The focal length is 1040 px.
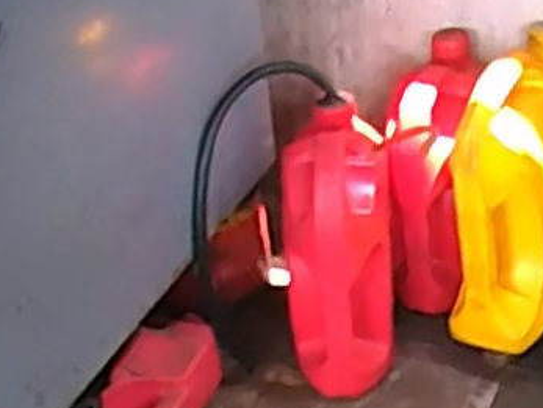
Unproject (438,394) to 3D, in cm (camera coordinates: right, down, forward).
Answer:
(18.4, 21.0, 115.6)

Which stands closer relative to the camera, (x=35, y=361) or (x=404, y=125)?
(x=35, y=361)

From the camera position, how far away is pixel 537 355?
1187 mm

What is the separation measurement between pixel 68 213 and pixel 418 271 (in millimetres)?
484

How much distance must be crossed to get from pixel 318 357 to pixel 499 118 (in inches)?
12.60

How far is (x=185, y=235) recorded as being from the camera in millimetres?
1065

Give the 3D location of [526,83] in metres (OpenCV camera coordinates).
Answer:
(0.274, -0.130, 1.129)

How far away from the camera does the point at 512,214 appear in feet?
3.62

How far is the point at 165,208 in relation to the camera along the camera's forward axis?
40.11 inches

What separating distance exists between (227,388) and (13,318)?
39.3cm

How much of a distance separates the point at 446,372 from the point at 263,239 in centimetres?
27.7

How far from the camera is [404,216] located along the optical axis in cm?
117.6

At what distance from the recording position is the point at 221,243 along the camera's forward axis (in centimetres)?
120.2

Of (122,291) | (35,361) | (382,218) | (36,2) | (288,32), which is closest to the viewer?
(36,2)

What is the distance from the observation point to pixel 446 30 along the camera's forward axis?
1215 millimetres

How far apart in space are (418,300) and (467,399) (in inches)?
5.51

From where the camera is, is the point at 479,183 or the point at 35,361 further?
the point at 479,183

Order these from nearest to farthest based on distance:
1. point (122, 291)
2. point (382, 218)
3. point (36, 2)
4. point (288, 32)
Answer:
1. point (36, 2)
2. point (122, 291)
3. point (382, 218)
4. point (288, 32)

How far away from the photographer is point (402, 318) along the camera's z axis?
1.26m

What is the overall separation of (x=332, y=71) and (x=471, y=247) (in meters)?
0.33

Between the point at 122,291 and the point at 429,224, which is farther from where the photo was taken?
the point at 429,224

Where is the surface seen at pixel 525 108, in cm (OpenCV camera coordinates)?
(27.0, -10.2, 112.0)

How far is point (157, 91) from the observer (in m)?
1.17
